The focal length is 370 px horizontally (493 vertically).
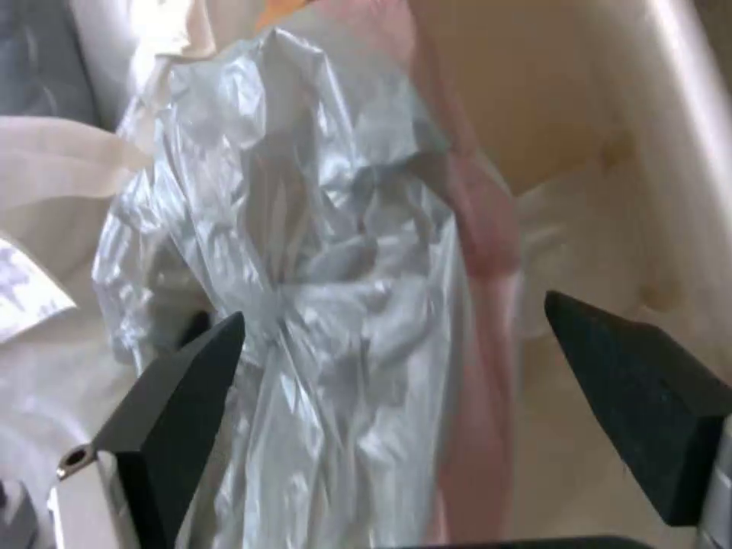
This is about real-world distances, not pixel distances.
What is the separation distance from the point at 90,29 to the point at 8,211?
384 mm

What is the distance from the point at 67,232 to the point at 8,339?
0.103 m

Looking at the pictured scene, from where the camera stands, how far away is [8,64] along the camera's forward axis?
472mm

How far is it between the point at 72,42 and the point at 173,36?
0.551 feet

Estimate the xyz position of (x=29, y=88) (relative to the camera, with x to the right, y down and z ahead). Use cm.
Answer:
(-44.5, -18.4, 48.2)

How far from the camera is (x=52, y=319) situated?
0.371 meters

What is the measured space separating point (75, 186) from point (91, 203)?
0.017 metres

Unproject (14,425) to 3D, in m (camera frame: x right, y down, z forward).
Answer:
(-0.336, 0.107, 0.348)

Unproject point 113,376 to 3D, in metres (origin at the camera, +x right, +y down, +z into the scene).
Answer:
(-0.270, 0.080, 0.389)

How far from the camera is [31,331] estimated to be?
36.4cm

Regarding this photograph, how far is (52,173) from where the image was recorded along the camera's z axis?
0.326 meters

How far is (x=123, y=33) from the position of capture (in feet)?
1.833

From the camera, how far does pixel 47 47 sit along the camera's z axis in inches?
20.02

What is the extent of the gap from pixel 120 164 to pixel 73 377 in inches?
6.68

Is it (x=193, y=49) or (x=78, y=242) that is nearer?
(x=78, y=242)

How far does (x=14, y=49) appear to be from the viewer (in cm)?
47.5

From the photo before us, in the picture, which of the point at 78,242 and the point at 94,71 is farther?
the point at 94,71

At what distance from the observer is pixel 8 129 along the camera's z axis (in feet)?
1.031

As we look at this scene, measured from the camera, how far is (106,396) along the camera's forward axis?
1.251 feet

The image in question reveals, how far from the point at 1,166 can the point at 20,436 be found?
191mm
